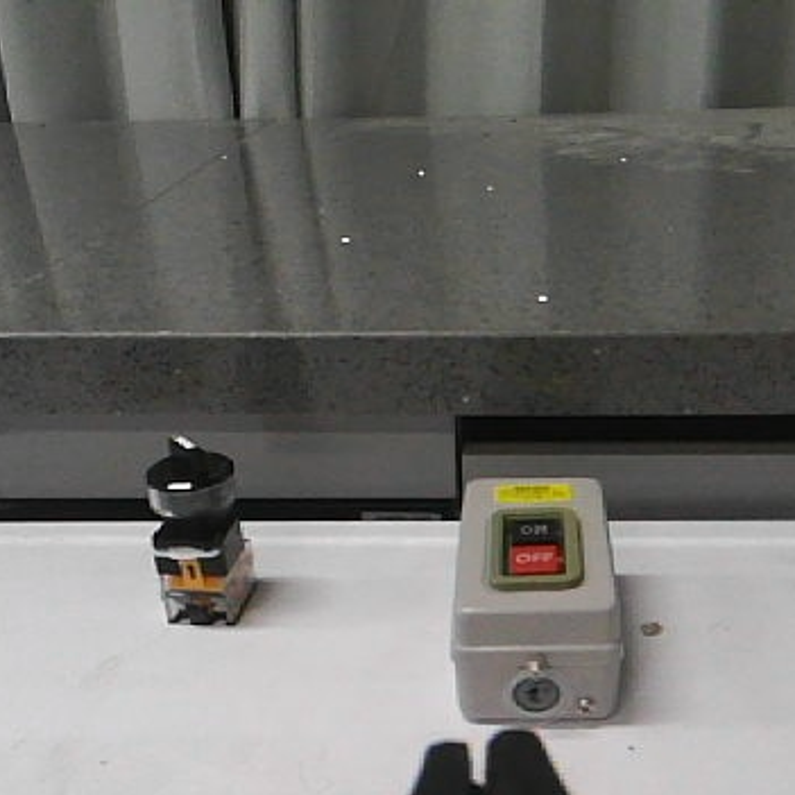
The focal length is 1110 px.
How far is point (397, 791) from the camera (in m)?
0.370
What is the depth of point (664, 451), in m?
0.514
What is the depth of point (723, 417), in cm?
51.2
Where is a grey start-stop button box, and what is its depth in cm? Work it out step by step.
Location: (537, 594)
Edge pixels: (454, 601), (621, 601)
Apparent size = 621 − 454 = 167 px
Actual size ≈ 5.7 cm
Depth = focal length × actual size ÷ apparent size = 1110 × 5.7 ÷ 167 = 37.9 cm
